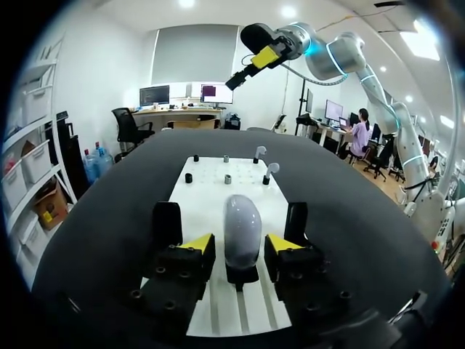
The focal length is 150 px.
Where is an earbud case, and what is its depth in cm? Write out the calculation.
Location: (241, 222)
Edges: (224, 232), (261, 232)
Size in the image = 261 − 224 = 37 px
True size ≈ 2.3 cm
Depth = focal length × true size ÷ size in the image = 150 × 2.3 ÷ 37 = 9.3 cm
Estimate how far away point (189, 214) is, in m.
0.167
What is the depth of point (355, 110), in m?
2.540
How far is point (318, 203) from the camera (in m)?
0.217
